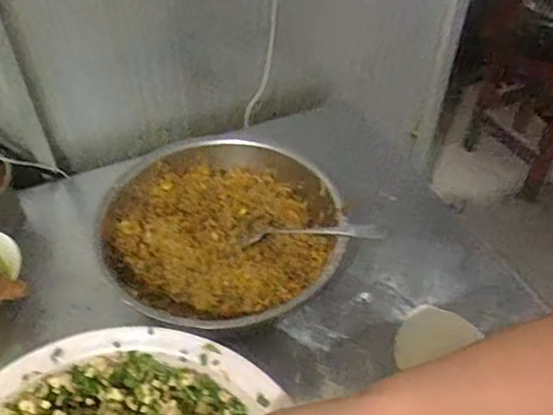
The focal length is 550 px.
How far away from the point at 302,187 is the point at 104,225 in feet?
0.909

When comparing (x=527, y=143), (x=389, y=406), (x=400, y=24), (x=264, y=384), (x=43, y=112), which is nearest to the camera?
(x=389, y=406)

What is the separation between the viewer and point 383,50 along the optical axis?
1.234 m

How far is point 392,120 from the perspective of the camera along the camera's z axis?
145.5cm

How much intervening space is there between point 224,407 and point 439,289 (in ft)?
1.180

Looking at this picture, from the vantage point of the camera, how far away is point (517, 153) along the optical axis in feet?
7.710

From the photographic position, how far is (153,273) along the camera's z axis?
2.276 ft

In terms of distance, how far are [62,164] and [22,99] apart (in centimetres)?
13.5

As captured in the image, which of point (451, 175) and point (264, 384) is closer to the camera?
point (264, 384)

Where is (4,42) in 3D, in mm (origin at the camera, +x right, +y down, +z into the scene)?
(-365, -222, 720)

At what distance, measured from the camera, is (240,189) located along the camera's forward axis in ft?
2.560

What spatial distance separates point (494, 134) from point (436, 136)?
0.239 m

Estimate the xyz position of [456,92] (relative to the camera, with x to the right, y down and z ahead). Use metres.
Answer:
(0.648, -0.418, 2.120)

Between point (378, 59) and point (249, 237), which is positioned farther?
point (378, 59)

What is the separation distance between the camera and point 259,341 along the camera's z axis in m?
0.667

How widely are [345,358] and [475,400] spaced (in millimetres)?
354

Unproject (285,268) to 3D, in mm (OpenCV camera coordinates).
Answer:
(9, 76, 696)

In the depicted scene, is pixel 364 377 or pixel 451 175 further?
pixel 451 175

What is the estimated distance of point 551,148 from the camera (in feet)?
7.631

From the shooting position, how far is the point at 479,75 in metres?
2.078

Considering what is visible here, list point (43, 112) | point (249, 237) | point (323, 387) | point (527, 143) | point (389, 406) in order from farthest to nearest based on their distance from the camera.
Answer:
point (527, 143) > point (43, 112) > point (249, 237) > point (323, 387) > point (389, 406)

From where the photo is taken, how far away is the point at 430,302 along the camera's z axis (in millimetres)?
722

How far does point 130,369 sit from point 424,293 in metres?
0.396
